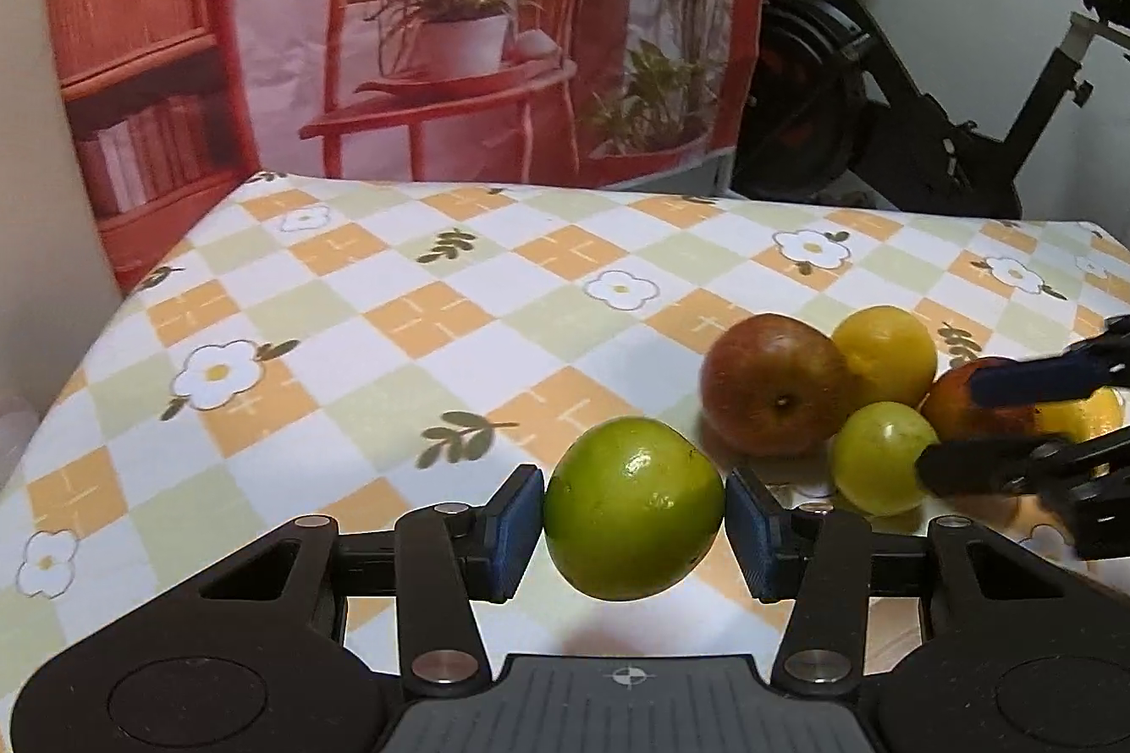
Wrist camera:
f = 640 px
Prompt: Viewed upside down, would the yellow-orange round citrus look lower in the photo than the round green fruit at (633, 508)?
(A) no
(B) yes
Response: (B) yes

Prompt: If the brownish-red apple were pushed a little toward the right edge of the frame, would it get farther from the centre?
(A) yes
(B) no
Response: (A) yes

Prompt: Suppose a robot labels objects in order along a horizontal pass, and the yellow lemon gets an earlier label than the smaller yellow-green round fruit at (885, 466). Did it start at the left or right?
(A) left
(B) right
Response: (B) right

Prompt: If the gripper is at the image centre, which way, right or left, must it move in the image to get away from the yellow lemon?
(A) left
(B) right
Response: (A) left

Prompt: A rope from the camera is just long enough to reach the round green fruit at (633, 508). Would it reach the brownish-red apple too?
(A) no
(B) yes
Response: (A) no

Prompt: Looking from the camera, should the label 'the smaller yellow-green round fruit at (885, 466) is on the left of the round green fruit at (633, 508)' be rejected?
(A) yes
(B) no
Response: (A) yes

